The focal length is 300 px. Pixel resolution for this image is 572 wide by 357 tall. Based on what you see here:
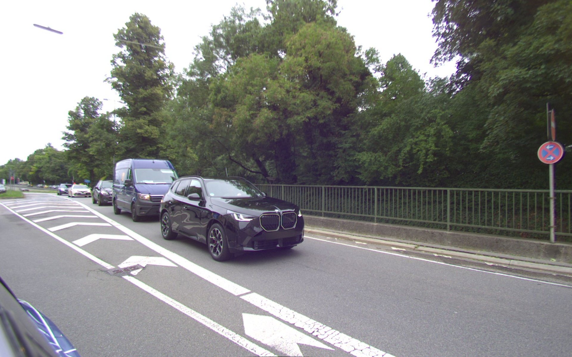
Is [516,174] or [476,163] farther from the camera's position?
[476,163]

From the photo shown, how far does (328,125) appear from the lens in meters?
15.3

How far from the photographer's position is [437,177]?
497 inches

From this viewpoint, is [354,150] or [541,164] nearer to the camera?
[541,164]

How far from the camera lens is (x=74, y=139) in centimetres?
4994

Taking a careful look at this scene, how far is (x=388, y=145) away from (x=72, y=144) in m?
51.4

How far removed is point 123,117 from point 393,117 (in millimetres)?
33169

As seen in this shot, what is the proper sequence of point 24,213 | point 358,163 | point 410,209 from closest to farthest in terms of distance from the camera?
point 410,209
point 358,163
point 24,213

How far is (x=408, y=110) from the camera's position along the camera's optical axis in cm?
1209

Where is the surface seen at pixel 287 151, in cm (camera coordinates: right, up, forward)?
(40, 179, 2075)

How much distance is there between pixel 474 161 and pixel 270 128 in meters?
8.41

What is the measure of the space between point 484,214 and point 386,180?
167 inches

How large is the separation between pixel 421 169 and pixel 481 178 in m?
2.28

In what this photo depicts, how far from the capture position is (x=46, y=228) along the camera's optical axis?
1004 cm

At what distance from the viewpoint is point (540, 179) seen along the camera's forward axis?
34.2 ft

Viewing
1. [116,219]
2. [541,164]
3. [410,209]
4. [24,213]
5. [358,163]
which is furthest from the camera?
[24,213]

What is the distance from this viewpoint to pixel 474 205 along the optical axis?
11.8 metres

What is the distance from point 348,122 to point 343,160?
2.63m

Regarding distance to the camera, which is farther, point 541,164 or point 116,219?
point 116,219

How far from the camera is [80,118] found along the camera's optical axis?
49.8 metres

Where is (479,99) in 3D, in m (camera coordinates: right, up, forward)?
(8.21, 3.13, 12.33)

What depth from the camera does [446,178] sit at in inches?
494

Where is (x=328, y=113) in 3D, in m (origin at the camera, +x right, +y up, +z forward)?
(1.97, 2.64, 12.56)
